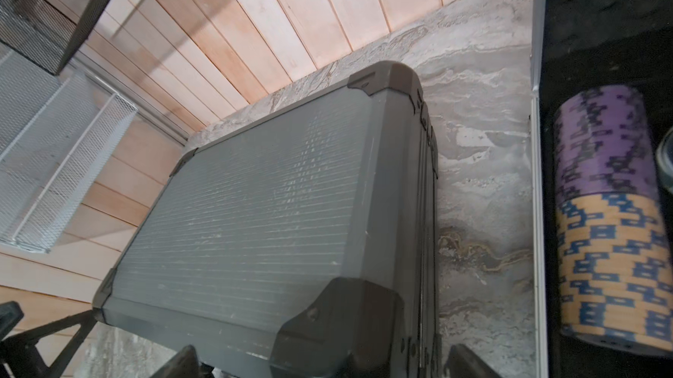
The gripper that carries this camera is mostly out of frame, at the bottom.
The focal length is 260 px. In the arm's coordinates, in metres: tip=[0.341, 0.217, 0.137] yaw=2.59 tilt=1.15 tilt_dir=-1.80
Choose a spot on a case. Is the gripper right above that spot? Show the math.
Case: pixel (252, 226)
Where the gripper would land: (339, 363)
Error right in the picture ≈ -0.073 m
Error up in the picture ≈ 0.084 m
Picture right, in the arm's axes = (cos(yaw), sin(yaw)) = (cos(2.59), sin(2.59)) = (-0.852, 0.524)
Picture up, in the arm's axes = (-sin(yaw), cos(yaw)) = (-0.524, -0.852)
Move = error right · picture right + error up · picture up = -0.073 · (-0.852, 0.524) + 0.084 · (-0.524, -0.852) = (0.018, -0.110) m
Goal = tip + move = (0.341, 0.217) + (0.018, -0.110) = (0.359, 0.107) m
Distance to move = √(0.018² + (-0.110)²) = 0.111 m
Lined up (within 0.02 m)? 0.111 ≥ 0.02, so no
